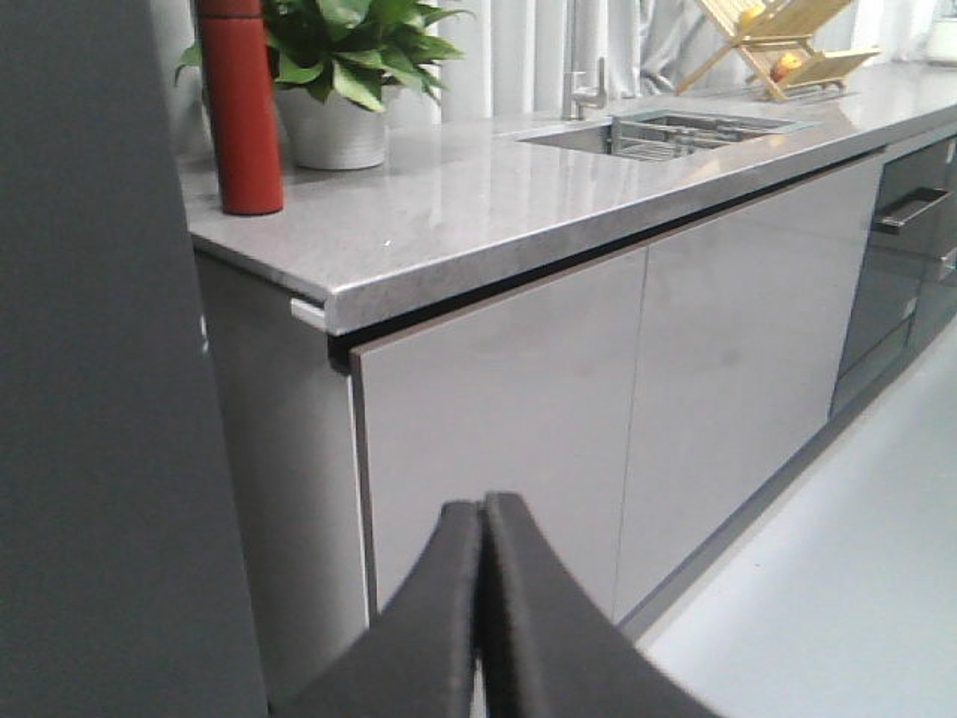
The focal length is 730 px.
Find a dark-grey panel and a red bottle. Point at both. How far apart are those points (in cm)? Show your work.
Dark-grey panel: at (88, 374), depth: about 45.8 cm
Red bottle: at (241, 103), depth: about 80.0 cm
Offset across the image: about 28.0 cm
Depth offset = 80.0 - 45.8 = 34.2 cm
Straight-line distance = sqrt(offset across the image^2 + depth offset^2) = sqrt(28.0^2 + 34.2^2) = 44.2 cm
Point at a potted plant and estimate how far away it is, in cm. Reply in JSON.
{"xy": [337, 59], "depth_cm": 96.5}
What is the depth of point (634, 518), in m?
1.246
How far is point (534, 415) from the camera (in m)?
0.924
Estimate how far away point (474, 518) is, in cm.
10.5
